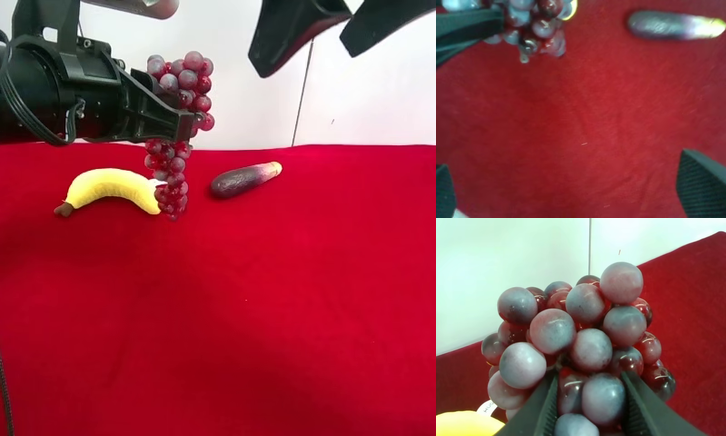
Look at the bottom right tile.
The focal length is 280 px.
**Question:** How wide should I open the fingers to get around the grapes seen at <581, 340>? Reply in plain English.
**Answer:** About 1.6 centimeters.

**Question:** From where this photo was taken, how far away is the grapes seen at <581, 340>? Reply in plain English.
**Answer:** Close to 11.0 centimeters.

